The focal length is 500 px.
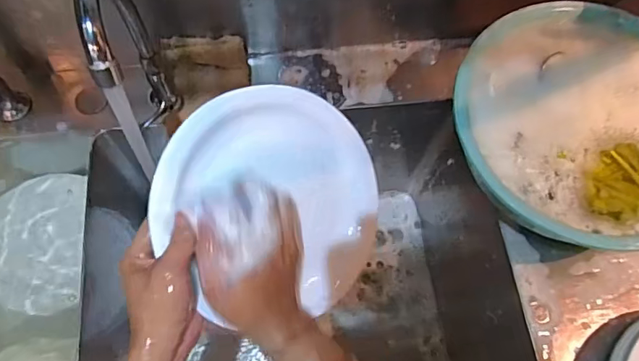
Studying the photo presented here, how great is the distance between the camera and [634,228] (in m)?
0.536

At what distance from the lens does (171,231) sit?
1.391 feet

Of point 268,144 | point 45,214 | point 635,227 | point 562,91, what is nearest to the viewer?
point 268,144

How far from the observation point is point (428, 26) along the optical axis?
0.749 meters

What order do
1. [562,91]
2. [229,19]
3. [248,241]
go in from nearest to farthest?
[248,241] → [562,91] → [229,19]

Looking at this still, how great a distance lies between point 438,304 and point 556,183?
44.5cm

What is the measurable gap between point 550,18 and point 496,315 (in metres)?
0.395

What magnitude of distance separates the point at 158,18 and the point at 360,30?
0.916ft

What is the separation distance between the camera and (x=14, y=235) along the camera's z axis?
27.88 inches

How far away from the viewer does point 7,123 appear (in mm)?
667

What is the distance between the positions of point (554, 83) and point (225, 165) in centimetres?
41.1

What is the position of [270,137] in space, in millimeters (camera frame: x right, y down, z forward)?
(-48, -42, 481)

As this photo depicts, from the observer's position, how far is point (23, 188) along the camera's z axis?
73.7cm

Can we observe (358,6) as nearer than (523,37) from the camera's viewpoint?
No

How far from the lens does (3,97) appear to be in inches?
25.11

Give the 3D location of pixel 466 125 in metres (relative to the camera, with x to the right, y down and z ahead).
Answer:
(0.168, -0.063, 0.565)

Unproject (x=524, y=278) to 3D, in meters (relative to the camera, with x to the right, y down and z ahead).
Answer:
(0.249, 0.119, 0.600)

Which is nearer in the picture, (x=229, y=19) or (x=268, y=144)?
(x=268, y=144)

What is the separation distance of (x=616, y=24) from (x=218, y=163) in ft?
1.758

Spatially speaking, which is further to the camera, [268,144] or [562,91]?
[562,91]

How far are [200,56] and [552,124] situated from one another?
45.4 cm

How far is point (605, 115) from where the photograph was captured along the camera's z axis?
23.18 inches

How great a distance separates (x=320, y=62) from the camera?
715 millimetres
